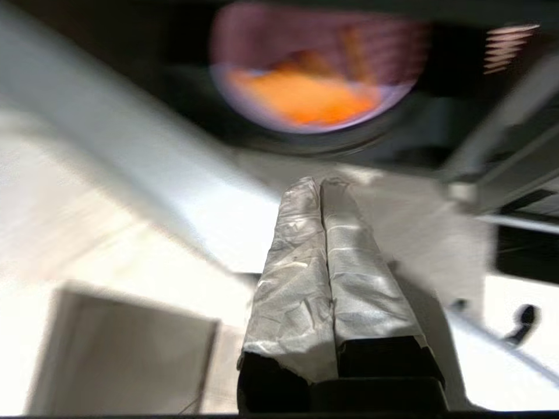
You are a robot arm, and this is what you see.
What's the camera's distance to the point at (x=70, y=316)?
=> Around 0.470 meters.
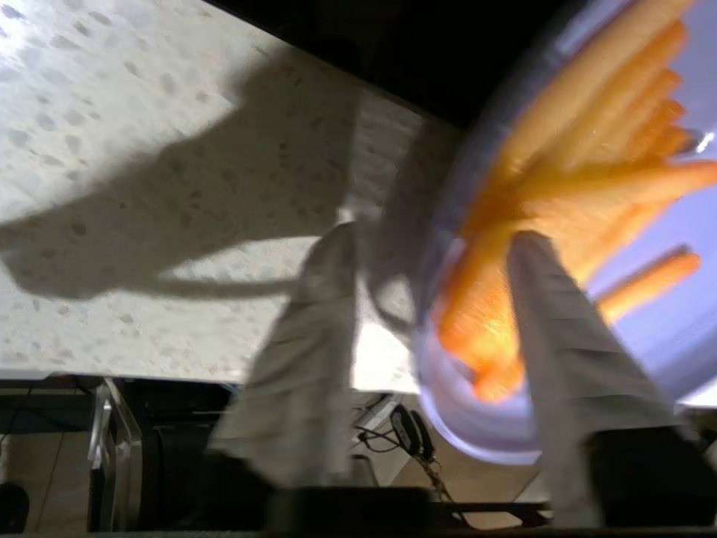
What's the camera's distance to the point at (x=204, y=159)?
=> Around 0.112 meters.
